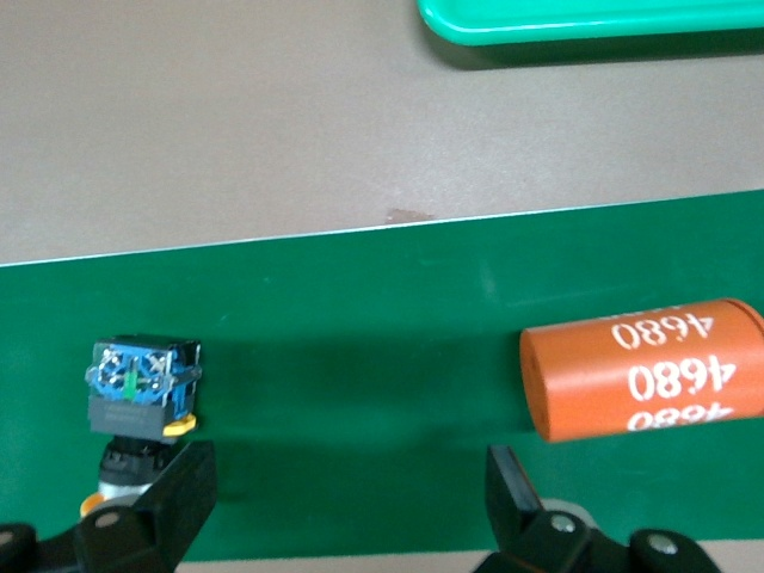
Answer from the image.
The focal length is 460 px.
Starting from the centre of the picture, which direction leads toward the orange cylinder near (683, 364), left or right? Right.
If an object sitting exactly at the photo's centre swapped places with the orange cylinder near (683, 364), which way would the orange cylinder near (683, 364) move, left or right? Left.
